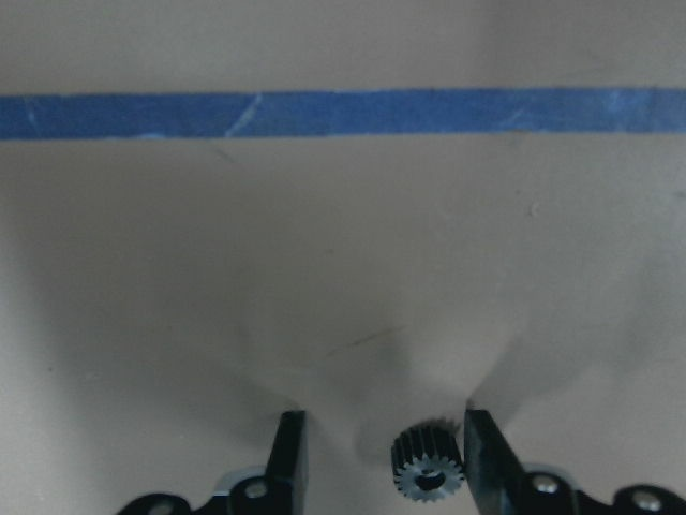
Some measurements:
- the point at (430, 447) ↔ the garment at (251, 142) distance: can't see any garment
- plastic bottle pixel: no plastic bottle in this image
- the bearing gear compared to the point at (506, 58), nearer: the point at (506, 58)
